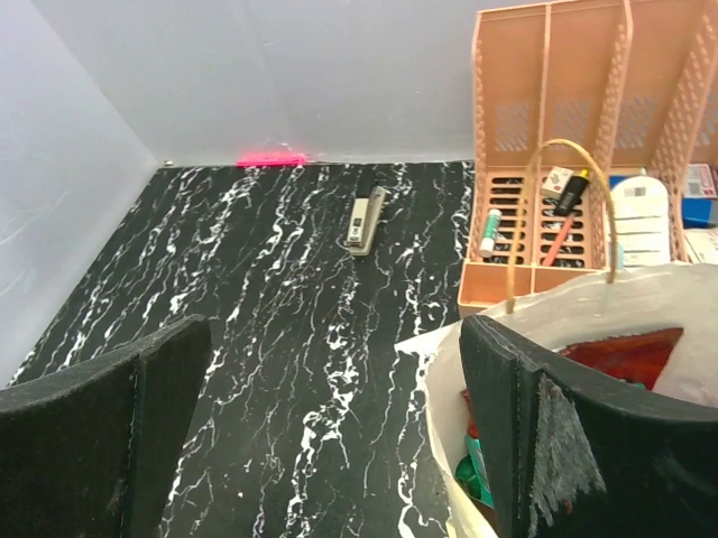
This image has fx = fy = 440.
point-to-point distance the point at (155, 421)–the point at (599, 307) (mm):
311
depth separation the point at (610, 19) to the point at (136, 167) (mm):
496
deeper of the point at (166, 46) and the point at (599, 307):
point at (166, 46)
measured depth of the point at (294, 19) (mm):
690
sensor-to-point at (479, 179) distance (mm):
652
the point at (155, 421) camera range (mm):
104
